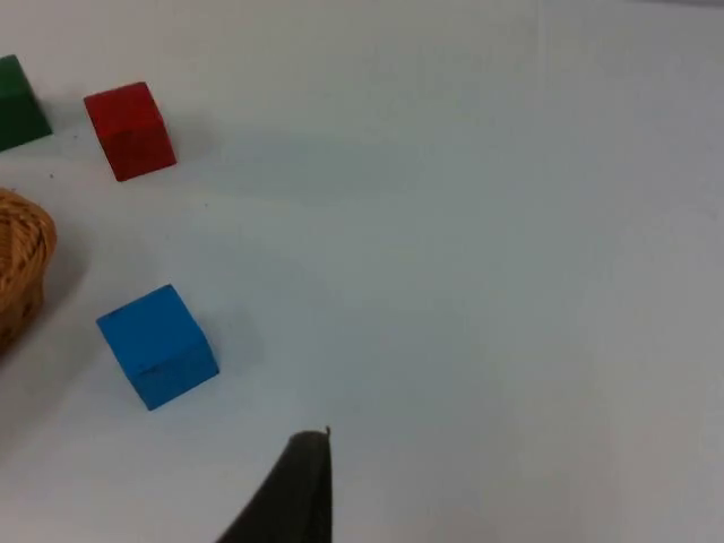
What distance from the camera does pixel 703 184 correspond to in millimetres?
545

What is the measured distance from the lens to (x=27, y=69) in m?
0.619

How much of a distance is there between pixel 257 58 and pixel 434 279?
11.28 inches

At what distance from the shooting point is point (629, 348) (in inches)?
18.16

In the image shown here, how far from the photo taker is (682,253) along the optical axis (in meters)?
0.506

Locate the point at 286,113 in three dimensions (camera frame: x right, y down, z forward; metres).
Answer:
(-0.063, -0.152, 0.590)

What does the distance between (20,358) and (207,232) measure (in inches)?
5.97

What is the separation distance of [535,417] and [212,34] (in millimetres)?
458

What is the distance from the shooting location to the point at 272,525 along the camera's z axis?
86 millimetres

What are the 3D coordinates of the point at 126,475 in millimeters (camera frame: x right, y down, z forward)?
(-139, 110, 413)

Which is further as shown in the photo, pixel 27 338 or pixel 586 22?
pixel 586 22

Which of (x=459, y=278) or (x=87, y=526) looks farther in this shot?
(x=459, y=278)

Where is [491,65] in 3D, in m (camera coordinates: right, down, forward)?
(0.118, -0.204, 0.627)

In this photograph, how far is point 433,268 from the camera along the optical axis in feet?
1.634

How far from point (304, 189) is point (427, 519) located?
268 millimetres

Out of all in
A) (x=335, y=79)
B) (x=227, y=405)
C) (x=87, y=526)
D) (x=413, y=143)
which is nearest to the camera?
(x=87, y=526)

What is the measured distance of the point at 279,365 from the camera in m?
0.454

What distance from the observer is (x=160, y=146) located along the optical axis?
0.533 metres

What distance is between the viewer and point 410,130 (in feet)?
1.900

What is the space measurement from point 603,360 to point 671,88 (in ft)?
0.959

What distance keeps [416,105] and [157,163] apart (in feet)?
0.729

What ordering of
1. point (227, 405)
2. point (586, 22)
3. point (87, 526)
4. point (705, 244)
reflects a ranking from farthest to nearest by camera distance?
point (586, 22)
point (705, 244)
point (227, 405)
point (87, 526)

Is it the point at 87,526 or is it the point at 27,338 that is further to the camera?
the point at 27,338
